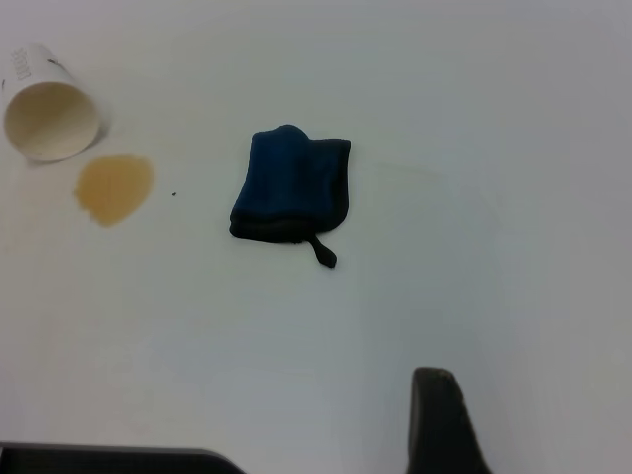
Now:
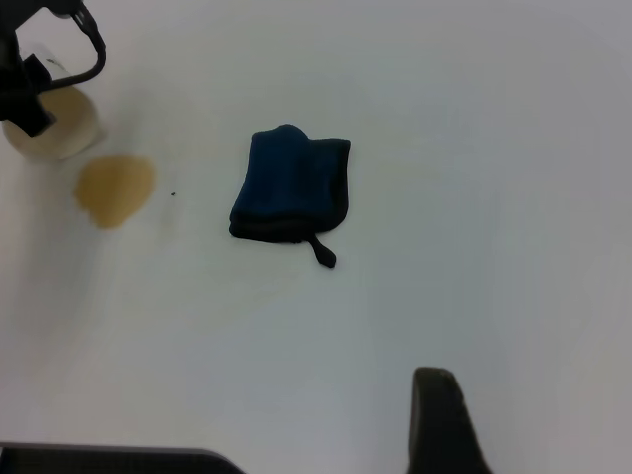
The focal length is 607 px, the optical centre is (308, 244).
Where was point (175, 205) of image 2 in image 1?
[175, 205]
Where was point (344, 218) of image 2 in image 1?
[344, 218]
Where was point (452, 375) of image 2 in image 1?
[451, 375]
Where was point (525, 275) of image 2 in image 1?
[525, 276]
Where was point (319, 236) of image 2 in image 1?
[319, 236]
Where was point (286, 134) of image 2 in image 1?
[286, 134]
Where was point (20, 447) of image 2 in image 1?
[19, 447]
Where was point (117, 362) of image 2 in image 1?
[117, 362]
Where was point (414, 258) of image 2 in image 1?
[414, 259]
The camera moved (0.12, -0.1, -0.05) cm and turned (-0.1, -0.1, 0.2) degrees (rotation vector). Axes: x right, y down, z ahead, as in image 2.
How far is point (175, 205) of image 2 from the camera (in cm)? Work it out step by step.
Match in image 1: (175, 205)
Lens distortion: small
Corrected for the turn = (175, 205) rotated by (0.1, 0.1, -0.2) degrees = (176, 204)
Shift in x = 176 - 175 = 1 px, too small to triangulate
Depth by eye ~ 58.7 cm
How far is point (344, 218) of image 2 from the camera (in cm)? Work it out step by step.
Match in image 1: (344, 218)
Lens distortion: small
Corrected for the turn = (344, 218) rotated by (0.1, 0.1, -0.2) degrees = (345, 217)
Shift in x = 345 - 344 = 1 px, too small to triangulate
Depth by eye ~ 55.9 cm
